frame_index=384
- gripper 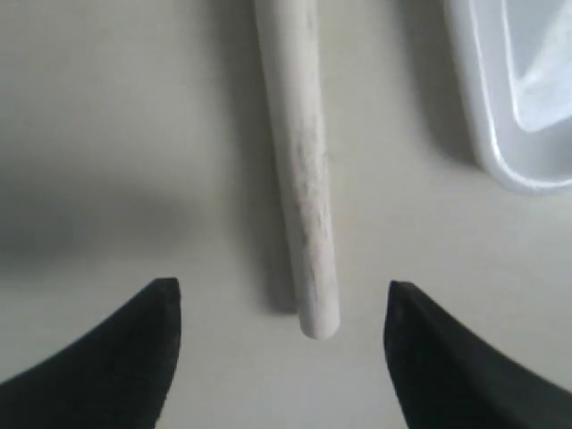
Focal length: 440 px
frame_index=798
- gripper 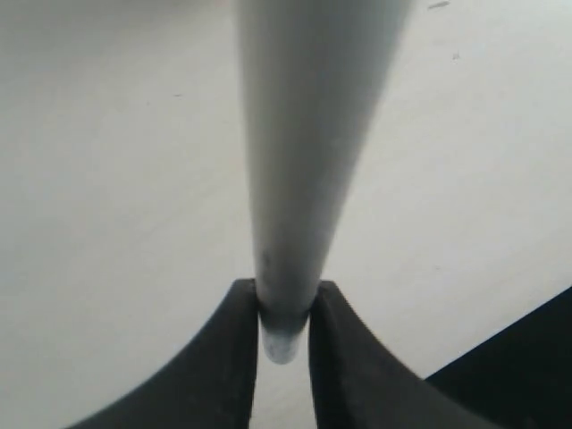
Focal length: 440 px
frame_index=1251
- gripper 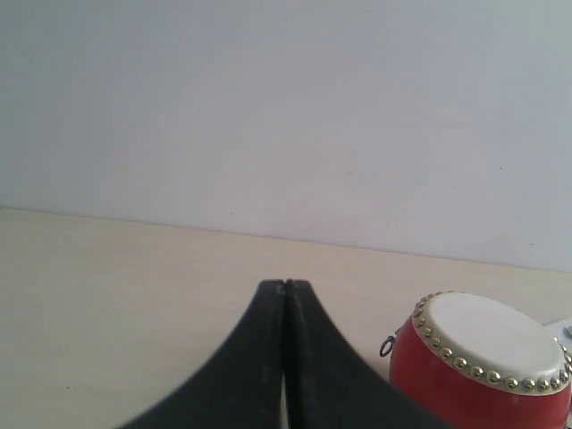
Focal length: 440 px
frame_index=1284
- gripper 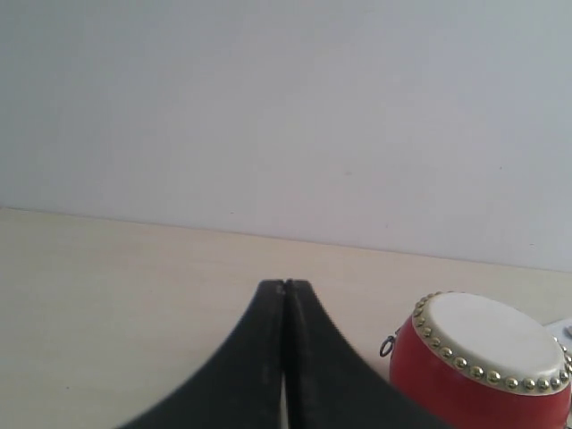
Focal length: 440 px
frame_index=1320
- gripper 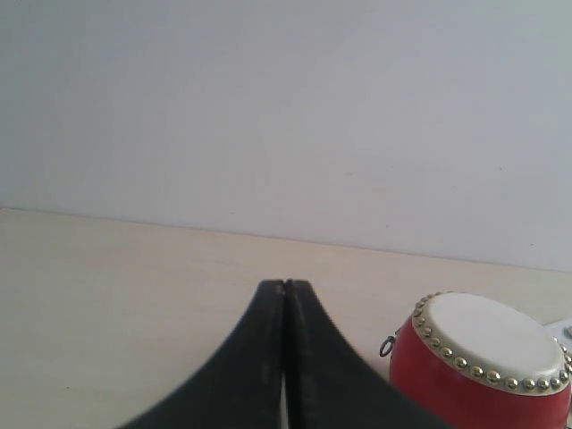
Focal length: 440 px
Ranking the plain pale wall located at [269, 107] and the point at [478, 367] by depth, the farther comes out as the plain pale wall located at [269, 107].
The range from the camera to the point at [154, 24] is 57 cm.
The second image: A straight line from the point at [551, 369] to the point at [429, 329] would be 10 cm long.
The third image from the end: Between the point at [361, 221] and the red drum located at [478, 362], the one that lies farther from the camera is the point at [361, 221].
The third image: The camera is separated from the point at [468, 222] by 71 cm.
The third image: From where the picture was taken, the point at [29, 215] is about 66 cm away.
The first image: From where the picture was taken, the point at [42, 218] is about 13 cm away.
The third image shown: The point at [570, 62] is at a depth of 61 cm.
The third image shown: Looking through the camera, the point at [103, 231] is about 64 cm away.
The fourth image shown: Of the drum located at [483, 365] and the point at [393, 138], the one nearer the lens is the drum located at [483, 365].
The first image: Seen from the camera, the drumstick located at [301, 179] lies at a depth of 14 cm.
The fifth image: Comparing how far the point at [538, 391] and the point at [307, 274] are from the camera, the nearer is the point at [538, 391].
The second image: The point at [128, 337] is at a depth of 27 cm.
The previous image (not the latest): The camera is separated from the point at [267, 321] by 9 cm.
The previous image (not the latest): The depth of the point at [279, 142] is 64 cm.
